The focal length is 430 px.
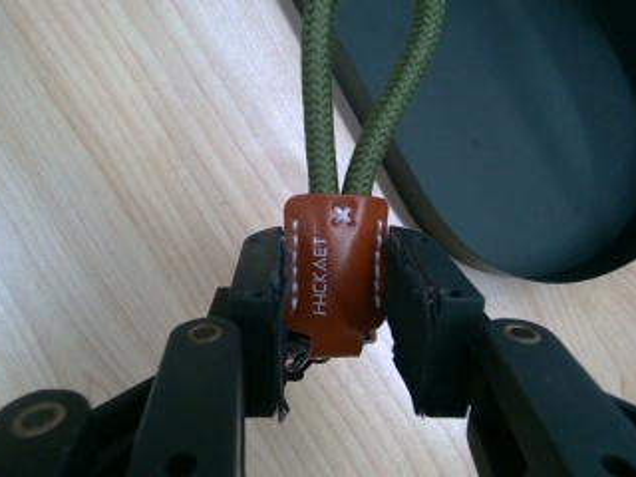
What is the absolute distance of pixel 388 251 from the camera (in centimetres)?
9.6

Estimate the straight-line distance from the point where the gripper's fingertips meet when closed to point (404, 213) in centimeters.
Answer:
12.2

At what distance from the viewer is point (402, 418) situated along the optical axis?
0.728 feet

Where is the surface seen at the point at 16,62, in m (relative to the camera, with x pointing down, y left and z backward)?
(-0.086, 0.147, -0.203)

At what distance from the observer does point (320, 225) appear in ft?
0.312

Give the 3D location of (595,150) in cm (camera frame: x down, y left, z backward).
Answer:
(-4.8, -15.1, -24.1)

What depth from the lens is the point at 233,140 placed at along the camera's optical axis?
0.216 metres

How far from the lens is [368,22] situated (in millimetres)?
227

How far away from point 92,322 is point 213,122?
11.5cm

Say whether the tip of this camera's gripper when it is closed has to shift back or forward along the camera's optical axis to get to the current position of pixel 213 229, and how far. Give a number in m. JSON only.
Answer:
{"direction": "forward", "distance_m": 0.100}

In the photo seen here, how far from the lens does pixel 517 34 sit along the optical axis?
0.238 metres

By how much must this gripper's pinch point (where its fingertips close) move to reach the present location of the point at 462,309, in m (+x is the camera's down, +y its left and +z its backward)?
(0.005, -0.020, 0.039)

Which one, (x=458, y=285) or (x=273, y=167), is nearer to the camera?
(x=458, y=285)

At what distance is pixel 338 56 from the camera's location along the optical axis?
0.712 feet

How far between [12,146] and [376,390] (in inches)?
8.51

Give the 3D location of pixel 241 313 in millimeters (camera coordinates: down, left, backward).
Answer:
(13, 13, -73)

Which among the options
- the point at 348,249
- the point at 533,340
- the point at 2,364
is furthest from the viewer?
the point at 2,364

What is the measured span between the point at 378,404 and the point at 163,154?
0.166 meters

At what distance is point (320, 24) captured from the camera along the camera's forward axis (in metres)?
0.097

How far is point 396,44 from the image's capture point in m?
0.229

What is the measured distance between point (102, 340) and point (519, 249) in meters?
0.217

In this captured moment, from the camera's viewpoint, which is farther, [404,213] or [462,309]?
[404,213]

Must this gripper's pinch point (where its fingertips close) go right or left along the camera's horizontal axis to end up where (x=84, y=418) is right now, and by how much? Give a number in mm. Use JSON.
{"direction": "left", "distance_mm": 33}

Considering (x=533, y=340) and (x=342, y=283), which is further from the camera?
(x=342, y=283)

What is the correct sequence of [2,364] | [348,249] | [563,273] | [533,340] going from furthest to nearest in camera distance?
[563,273]
[2,364]
[348,249]
[533,340]

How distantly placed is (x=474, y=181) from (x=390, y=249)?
0.508 ft

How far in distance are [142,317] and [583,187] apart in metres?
0.241
